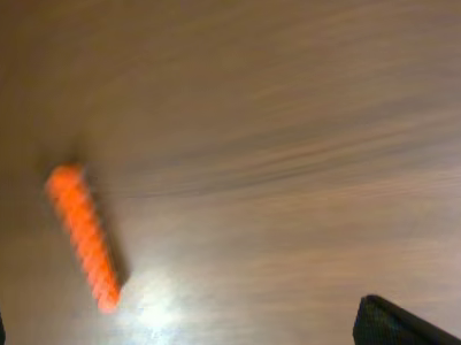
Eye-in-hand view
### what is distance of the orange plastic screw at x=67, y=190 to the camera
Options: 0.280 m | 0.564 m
0.280 m

